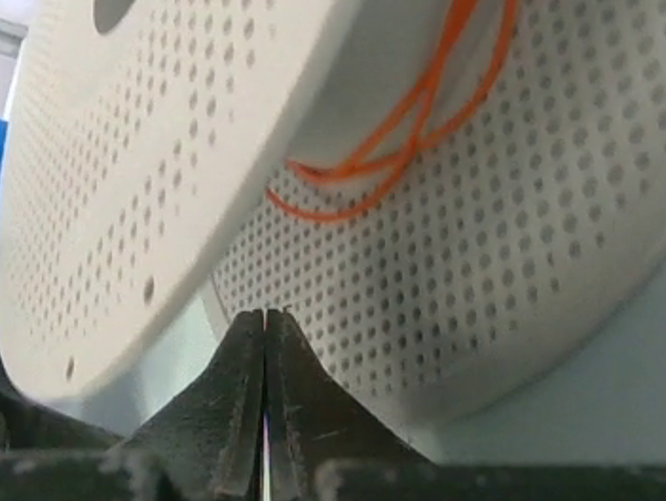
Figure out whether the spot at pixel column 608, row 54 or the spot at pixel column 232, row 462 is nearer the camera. That would be the spot at pixel column 232, row 462.
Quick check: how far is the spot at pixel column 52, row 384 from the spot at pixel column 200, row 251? roughly 49 mm
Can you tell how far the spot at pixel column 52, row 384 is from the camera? Its depth is about 116 mm.
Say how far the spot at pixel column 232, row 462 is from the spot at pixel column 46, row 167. Looks like 107 mm.
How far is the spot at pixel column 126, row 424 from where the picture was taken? Roughly 282 mm.
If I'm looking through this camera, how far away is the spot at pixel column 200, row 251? About 84 mm.
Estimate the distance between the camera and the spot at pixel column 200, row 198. 88 mm, roughly.
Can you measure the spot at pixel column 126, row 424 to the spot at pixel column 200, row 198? Estimated: 217 mm.
